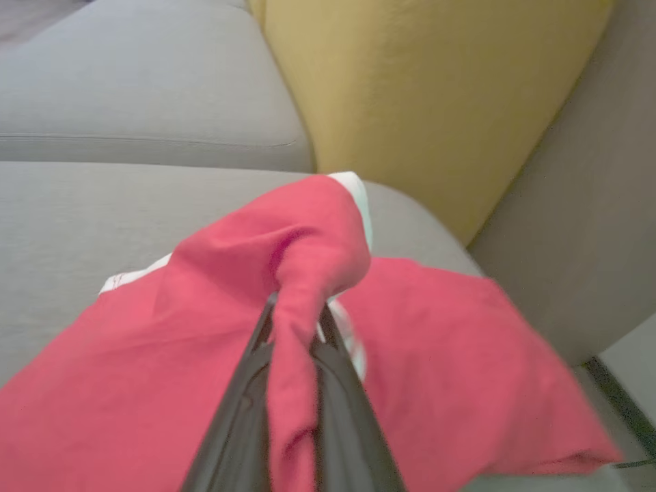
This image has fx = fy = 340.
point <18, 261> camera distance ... 199 mm
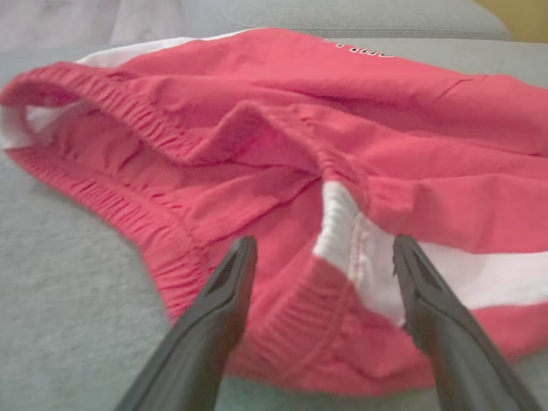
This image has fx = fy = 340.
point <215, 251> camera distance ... 128 mm
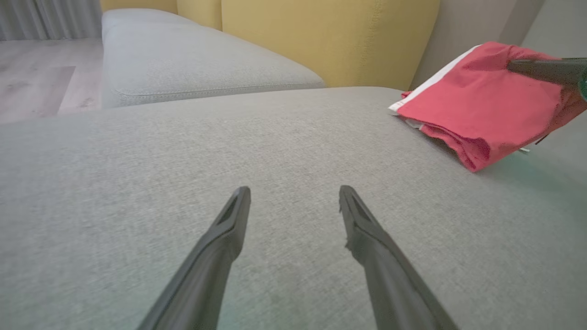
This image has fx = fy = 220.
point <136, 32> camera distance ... 788 mm
